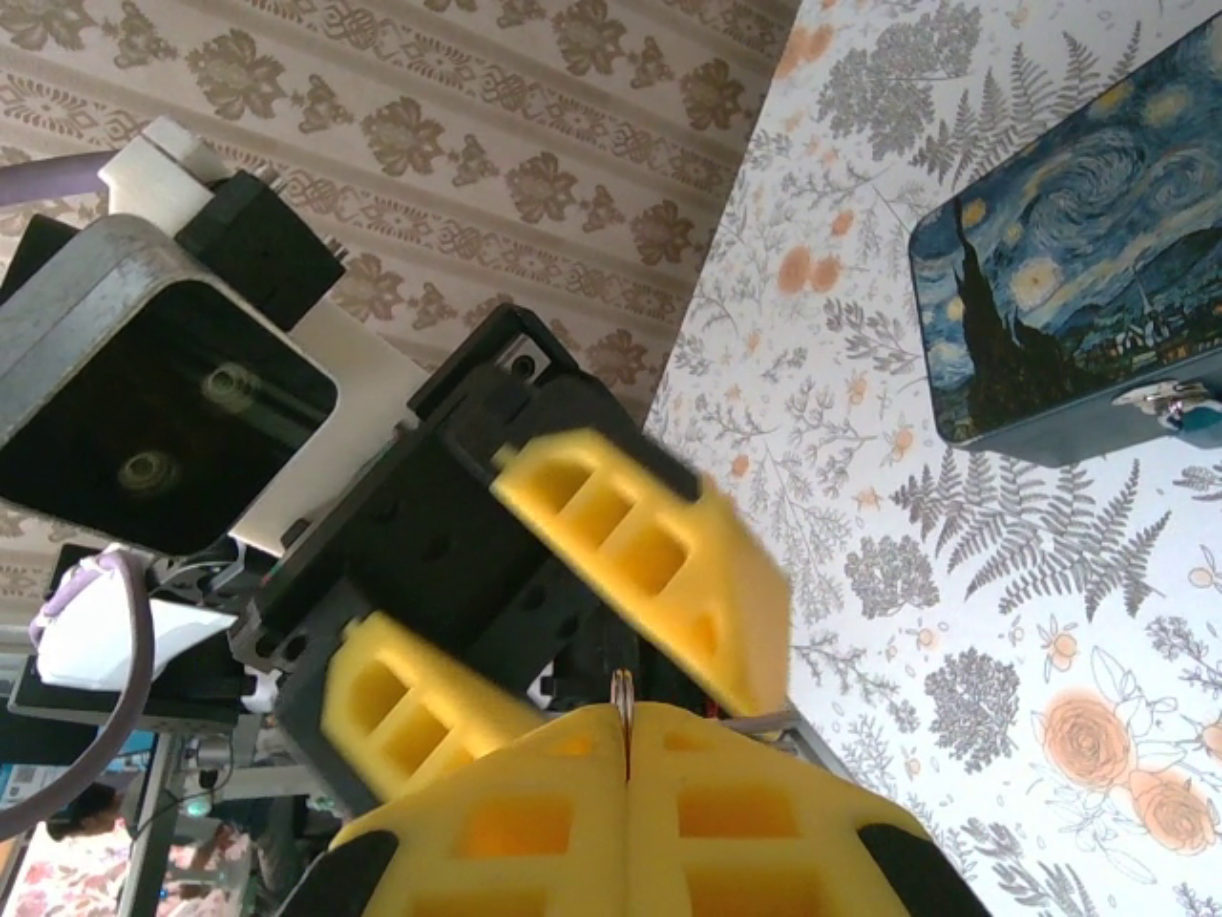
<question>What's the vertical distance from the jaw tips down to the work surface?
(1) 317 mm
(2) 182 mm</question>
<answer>(1) 317 mm</answer>
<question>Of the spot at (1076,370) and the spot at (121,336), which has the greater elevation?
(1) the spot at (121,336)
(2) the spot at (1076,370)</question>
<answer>(1) the spot at (121,336)</answer>
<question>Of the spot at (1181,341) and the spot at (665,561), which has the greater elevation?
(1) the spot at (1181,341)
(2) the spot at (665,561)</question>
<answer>(2) the spot at (665,561)</answer>
